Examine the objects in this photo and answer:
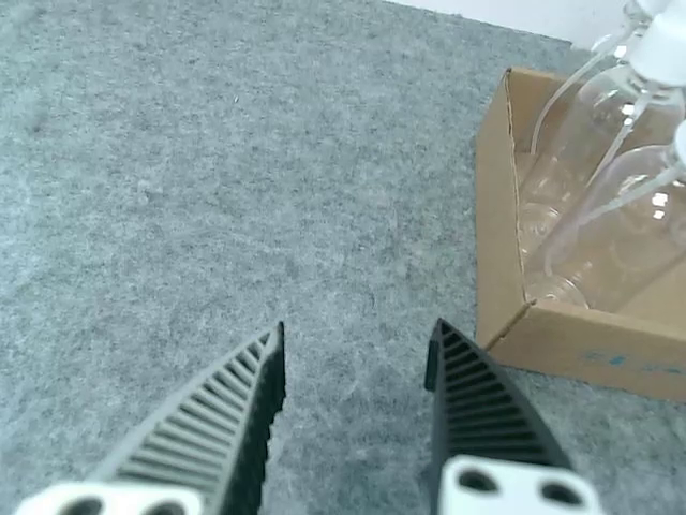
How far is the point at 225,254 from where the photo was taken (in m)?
0.216

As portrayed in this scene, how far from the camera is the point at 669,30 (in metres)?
0.172

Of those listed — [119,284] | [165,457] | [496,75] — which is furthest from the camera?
[496,75]

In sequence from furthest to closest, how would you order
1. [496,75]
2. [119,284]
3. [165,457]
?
[496,75]
[119,284]
[165,457]

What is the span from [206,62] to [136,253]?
0.428 ft

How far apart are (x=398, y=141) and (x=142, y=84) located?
14.6 centimetres

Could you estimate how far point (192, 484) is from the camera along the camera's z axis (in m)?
0.078

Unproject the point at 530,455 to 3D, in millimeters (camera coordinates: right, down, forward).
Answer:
(32, 33, 82)

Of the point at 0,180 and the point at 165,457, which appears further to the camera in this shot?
the point at 0,180

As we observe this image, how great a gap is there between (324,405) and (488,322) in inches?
2.90

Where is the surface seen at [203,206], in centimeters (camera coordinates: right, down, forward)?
(-6.6, -2.6, 22.9)

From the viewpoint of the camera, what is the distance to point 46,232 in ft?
0.714

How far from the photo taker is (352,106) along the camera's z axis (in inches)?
10.68

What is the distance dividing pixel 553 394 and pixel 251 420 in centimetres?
14.4

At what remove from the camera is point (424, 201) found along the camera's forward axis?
0.238m

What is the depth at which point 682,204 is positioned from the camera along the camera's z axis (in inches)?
6.24

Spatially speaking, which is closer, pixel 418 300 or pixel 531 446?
pixel 531 446

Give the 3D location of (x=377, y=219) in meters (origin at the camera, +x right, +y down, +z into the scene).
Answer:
(0.017, -0.020, 0.231)

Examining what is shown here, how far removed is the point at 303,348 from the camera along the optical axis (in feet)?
0.642

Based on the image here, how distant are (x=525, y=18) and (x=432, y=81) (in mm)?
126

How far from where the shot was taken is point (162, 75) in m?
0.274

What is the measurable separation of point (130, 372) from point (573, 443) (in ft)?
0.564

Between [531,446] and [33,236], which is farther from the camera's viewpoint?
[33,236]
